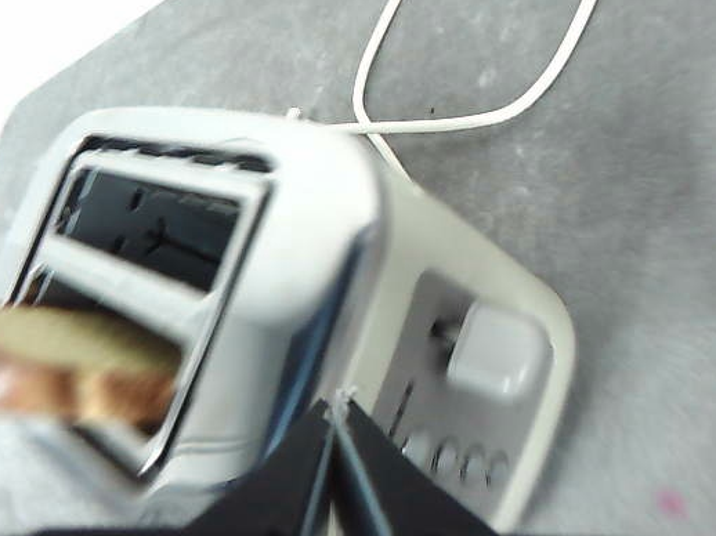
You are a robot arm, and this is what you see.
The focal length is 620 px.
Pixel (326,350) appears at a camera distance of 7in.
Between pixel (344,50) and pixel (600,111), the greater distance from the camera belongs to pixel (344,50).
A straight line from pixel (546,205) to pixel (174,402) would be 9in long.
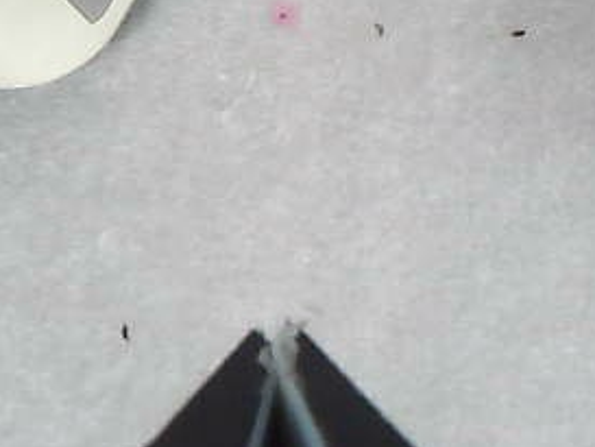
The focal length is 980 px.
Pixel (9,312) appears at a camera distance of 14in.
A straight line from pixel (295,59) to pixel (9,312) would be 6in long.
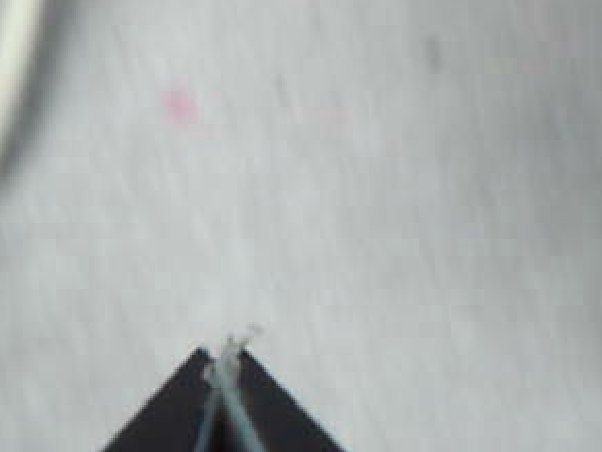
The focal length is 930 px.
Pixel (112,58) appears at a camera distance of 13in.
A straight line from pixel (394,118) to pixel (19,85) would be 5in long.
